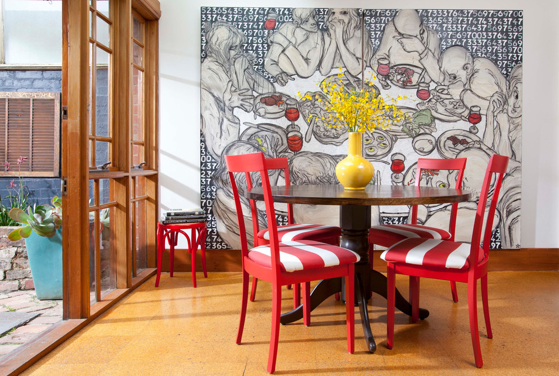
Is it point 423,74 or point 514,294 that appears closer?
point 514,294

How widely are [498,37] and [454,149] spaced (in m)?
1.08

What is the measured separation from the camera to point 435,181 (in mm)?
3861

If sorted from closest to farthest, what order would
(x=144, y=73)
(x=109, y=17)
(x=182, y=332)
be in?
1. (x=182, y=332)
2. (x=109, y=17)
3. (x=144, y=73)

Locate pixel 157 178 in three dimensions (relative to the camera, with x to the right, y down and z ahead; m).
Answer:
(-1.12, -0.09, 3.87)

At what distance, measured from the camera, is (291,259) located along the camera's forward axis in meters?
1.99

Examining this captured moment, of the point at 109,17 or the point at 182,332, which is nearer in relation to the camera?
the point at 182,332

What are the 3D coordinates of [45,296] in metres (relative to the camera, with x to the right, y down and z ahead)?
(-1.71, 0.79, 3.09)

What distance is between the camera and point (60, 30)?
103 inches

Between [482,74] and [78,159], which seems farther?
[482,74]

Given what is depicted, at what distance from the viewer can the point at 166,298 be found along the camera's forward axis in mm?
3094

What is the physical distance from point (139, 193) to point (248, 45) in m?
1.64

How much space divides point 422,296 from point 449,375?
4.01 ft

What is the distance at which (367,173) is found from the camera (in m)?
2.48

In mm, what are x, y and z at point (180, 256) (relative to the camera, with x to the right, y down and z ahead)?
(-900, 626, 3865)

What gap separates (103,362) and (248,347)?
721mm

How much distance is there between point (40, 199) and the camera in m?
3.63

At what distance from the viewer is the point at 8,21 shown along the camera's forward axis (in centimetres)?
324

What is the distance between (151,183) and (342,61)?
2047mm

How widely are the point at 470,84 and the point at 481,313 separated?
2079mm

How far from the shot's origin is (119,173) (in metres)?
3.04

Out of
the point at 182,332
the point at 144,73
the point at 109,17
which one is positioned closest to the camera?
the point at 182,332

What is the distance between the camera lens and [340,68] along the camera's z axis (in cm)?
382
